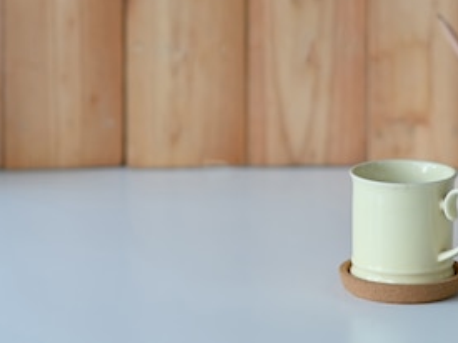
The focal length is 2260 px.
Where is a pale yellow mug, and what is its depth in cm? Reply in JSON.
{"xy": [408, 220], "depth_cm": 176.3}
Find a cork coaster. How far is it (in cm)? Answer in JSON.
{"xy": [403, 288], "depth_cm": 175.3}
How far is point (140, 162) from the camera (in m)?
2.161
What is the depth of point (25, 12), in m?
2.145
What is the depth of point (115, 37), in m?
2.150
